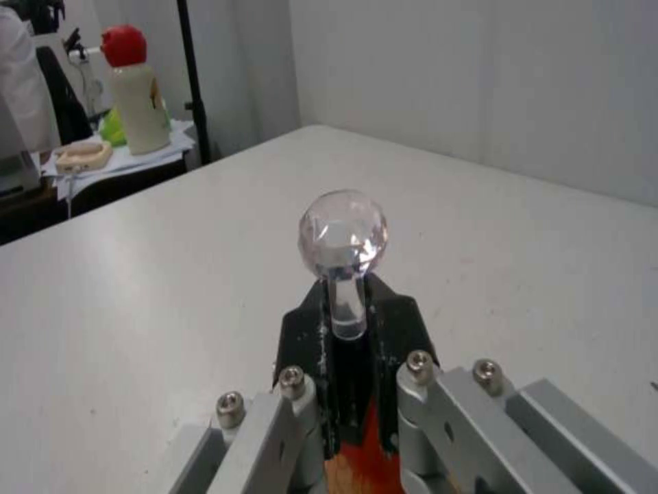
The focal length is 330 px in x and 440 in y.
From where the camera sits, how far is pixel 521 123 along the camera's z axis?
0.337 meters

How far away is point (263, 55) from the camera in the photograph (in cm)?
66.7

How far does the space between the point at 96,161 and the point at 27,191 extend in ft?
0.422

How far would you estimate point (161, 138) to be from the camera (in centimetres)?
75.8

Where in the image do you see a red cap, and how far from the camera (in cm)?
[125,46], 67.3 cm

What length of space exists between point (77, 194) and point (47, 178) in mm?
120

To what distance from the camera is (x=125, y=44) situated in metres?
0.672

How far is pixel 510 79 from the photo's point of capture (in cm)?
33.4

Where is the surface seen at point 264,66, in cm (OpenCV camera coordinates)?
(-13.2, -28.1, 67.8)

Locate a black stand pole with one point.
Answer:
(192,76)

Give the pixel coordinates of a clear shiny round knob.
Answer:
[343,235]

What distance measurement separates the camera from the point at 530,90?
32.9 centimetres

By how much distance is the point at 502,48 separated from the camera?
33.6 centimetres

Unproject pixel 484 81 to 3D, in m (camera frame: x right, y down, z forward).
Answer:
(0.164, -0.133, 0.348)

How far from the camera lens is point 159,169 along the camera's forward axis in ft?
2.284
